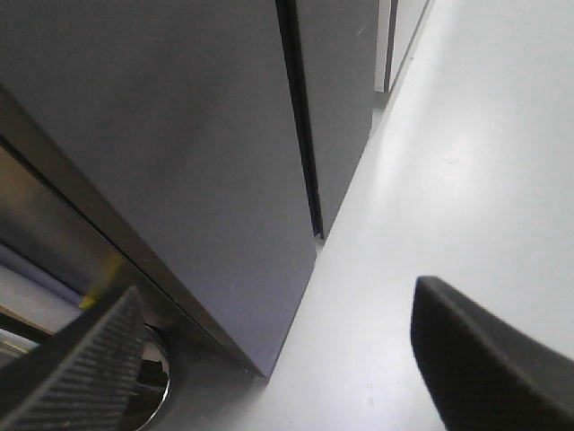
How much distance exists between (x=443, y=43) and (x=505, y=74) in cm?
25.7

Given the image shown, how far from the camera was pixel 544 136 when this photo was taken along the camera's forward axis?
4.660ft

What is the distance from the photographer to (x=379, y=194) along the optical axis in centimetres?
142.1

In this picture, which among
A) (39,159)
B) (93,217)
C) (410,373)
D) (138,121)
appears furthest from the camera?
(410,373)

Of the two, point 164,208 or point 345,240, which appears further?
point 345,240

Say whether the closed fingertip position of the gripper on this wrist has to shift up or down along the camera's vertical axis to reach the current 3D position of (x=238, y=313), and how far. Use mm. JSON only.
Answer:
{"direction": "down", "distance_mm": 182}

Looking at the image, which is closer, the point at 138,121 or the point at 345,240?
the point at 138,121

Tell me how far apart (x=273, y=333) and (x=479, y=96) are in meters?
1.073

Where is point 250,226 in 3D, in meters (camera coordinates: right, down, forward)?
(-0.046, 0.050, 0.755)

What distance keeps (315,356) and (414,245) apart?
42.9 cm

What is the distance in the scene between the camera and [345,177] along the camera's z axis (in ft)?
4.472

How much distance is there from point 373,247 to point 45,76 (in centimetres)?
113.3

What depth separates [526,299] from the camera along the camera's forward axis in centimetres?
118.9

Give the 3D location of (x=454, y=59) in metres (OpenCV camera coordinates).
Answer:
(0.643, -0.503, 1.641)

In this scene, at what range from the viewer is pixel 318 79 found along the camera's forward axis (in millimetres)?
863

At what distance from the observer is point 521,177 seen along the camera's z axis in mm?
1365

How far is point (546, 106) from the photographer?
147.6 centimetres

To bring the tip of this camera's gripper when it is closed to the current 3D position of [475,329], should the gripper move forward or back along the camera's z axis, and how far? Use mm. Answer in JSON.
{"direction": "back", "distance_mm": 31}

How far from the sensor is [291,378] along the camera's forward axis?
1.189 meters

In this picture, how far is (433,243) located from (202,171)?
0.941 metres

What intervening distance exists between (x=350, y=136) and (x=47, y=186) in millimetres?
940

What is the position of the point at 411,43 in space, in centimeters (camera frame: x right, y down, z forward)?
(50.1, -57.8, 168.8)

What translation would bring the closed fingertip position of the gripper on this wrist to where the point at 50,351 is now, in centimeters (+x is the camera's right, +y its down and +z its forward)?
(-4.2, -0.2, -3.7)

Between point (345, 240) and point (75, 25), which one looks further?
point (345, 240)

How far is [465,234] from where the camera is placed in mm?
1305

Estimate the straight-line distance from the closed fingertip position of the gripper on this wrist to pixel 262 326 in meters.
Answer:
0.891

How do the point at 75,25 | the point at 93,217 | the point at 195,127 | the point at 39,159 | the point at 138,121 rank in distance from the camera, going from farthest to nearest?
the point at 195,127 → the point at 93,217 → the point at 138,121 → the point at 39,159 → the point at 75,25
